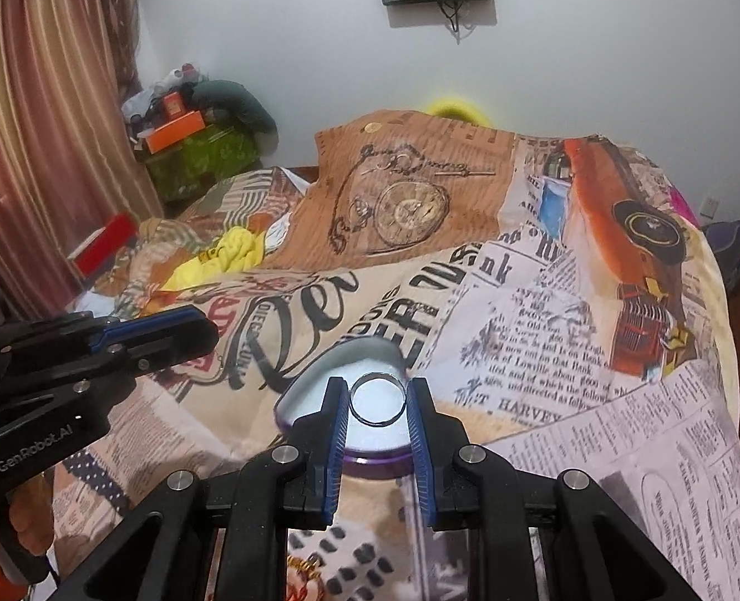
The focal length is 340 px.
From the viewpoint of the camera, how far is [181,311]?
14.4cm

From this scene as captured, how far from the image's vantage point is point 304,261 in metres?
0.588

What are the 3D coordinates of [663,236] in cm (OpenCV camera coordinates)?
(48.6, -10.8, 40.6)

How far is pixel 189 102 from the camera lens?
1206 millimetres

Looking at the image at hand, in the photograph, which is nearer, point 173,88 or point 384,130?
point 384,130

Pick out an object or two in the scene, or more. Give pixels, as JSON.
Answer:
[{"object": "plain silver ring", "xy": [379, 400]}]

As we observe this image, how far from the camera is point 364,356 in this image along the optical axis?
257 millimetres

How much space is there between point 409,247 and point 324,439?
1.469 ft

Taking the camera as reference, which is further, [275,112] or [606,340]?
[275,112]

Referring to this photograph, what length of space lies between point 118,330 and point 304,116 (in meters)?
1.635

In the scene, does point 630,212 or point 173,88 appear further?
point 173,88

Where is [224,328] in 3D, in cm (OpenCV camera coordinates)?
(-15.1, 2.9, 33.4)

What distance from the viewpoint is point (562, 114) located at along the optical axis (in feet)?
3.368

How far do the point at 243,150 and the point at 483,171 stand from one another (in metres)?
1.453

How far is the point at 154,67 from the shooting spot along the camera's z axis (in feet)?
4.776

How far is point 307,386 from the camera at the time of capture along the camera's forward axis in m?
0.232

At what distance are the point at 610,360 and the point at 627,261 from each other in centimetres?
29.3

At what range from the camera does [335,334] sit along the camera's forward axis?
1.063 ft
